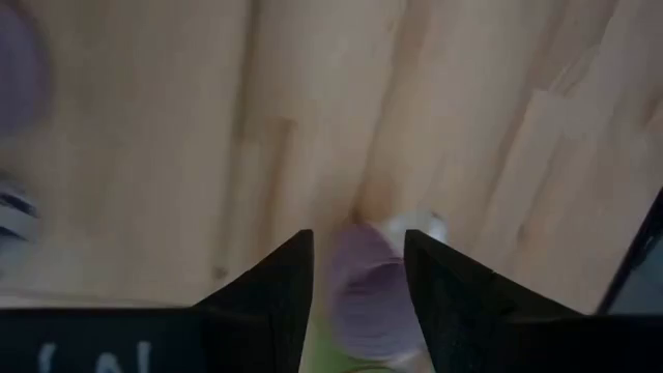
The distance between the lens and the purple table mug at (x=368, y=295) is 0.223 metres.
The distance between the lens and the point at (x=391, y=271) is 0.222 metres.
The distance between the lens and the point at (x=249, y=298) is 0.063 metres.
The distance between the lens and the point at (x=151, y=194) is 0.224 metres.
The distance between the lens and the point at (x=601, y=30) is 0.297 metres.
The distance between the lens and the point at (x=85, y=111) is 0.202 metres.
